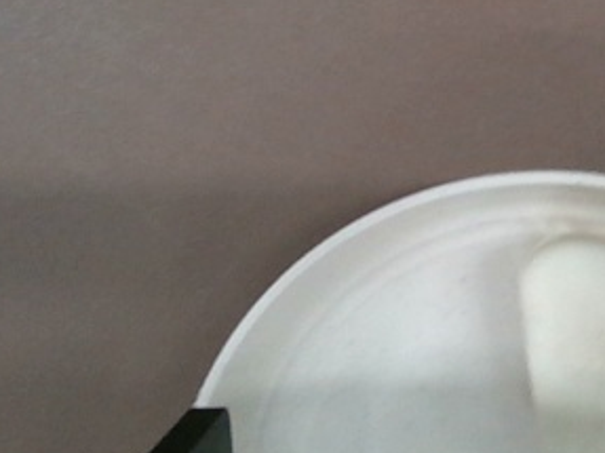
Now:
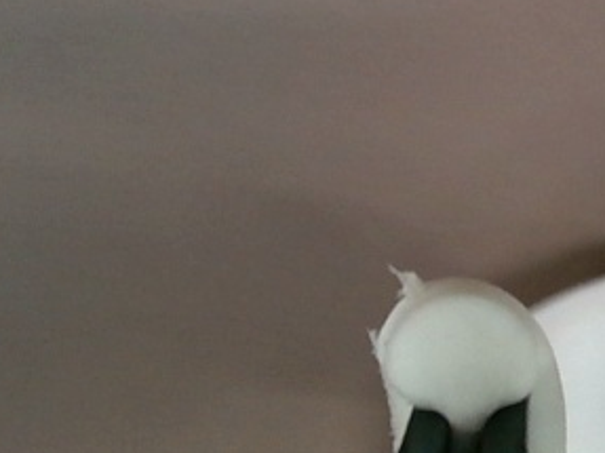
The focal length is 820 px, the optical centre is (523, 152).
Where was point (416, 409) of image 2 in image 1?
on the gripper
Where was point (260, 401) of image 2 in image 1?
[27, 427]
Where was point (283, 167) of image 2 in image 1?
[35, 157]
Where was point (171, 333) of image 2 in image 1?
out of view
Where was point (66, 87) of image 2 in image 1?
out of view
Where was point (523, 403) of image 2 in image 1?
on the gripper
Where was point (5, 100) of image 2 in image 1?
out of view
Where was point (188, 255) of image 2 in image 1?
out of view
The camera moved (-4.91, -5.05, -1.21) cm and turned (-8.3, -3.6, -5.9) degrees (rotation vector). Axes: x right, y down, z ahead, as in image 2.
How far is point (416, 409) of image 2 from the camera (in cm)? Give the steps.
Match in image 1: it moves with the camera, so can't triangulate
Depth by eye ≈ 14.8 cm
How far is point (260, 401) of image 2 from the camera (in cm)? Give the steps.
Match in image 1: (27, 427)
Lens distortion: small
Corrected for the turn = (27, 427) rotated by (8.3, 3.6, 5.9) degrees = (91, 247)
Shift in x = 91 − 260 = -169 px
Pixels from centre = 91 − 523 = -432 px
Depth = (focal length × move right − pixels from centre × move ahead) ÷ shift = (820 × (-4.91) − (-432) × (-1.21)) ÷ (-169) = (-4026.2 − 522.72) ÷ (-169) = -4548.92 ÷ (-169) = 26.9 cm
